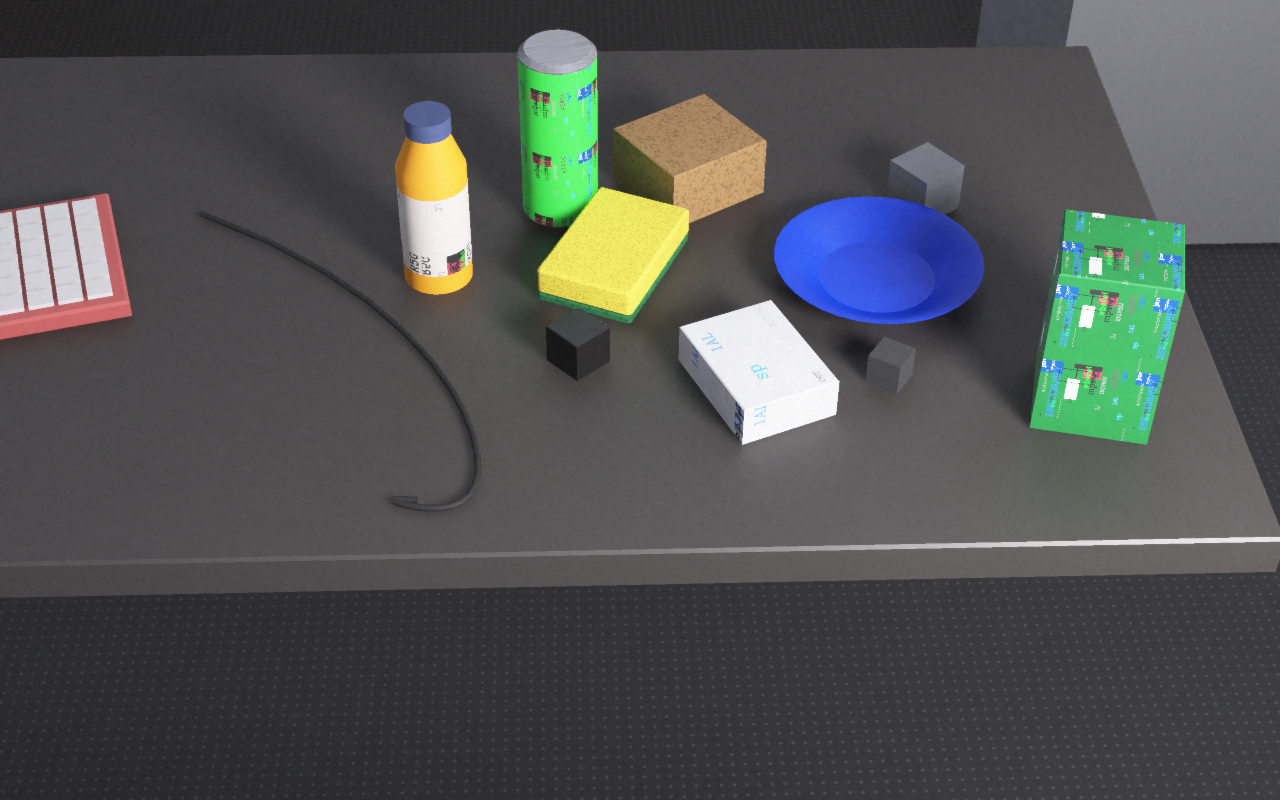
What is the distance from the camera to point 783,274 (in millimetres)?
1301

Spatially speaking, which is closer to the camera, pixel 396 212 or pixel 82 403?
pixel 82 403

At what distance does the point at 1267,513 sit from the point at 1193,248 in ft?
4.286

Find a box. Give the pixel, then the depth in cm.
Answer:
(690, 157), 135.7 cm

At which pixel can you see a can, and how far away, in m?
(558, 126), 1.308 m

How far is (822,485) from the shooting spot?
117.7cm

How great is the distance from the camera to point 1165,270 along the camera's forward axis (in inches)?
44.90

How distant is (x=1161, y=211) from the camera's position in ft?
7.783

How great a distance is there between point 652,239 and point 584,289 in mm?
66

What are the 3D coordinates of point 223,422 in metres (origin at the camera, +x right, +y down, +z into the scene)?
(-0.260, 0.014, 1.214)

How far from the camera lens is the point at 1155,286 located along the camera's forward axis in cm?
112.9

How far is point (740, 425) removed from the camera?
119.7 centimetres

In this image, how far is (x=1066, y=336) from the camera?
1.165 meters

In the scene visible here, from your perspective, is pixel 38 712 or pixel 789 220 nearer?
pixel 789 220

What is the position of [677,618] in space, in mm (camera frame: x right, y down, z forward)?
(37, 218, 1938)

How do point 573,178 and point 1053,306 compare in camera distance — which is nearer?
point 1053,306

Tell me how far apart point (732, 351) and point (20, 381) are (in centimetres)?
45.5

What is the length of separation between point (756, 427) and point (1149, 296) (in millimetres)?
247

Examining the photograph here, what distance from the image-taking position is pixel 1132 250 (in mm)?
1155
